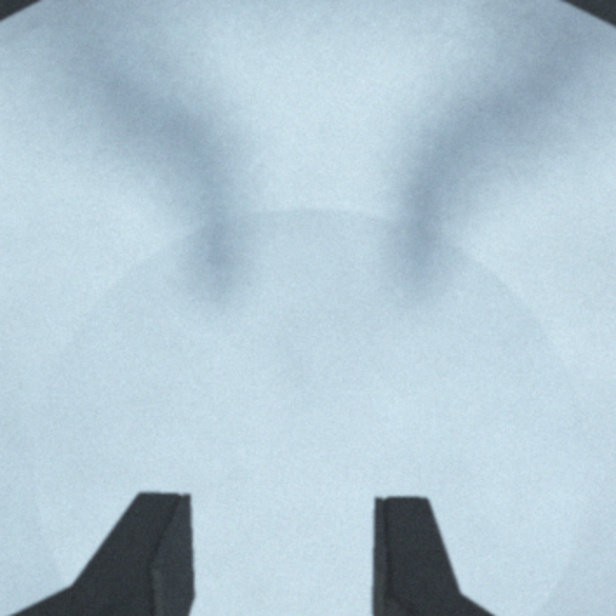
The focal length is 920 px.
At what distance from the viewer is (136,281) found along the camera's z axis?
0.548 ft

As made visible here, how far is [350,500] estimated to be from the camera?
0.17 m

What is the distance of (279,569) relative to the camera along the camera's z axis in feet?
0.58

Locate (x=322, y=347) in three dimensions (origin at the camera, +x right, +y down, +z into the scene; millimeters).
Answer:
(3, 7, 169)

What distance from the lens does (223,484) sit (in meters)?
0.17

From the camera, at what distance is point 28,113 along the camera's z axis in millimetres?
147

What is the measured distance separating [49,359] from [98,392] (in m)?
0.01

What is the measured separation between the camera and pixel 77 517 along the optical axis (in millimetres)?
177

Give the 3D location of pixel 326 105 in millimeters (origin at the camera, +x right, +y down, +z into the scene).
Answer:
(3, -33, 152)

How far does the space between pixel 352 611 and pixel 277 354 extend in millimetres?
54

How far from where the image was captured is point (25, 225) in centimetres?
15.8

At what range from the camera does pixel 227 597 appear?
17.9 cm
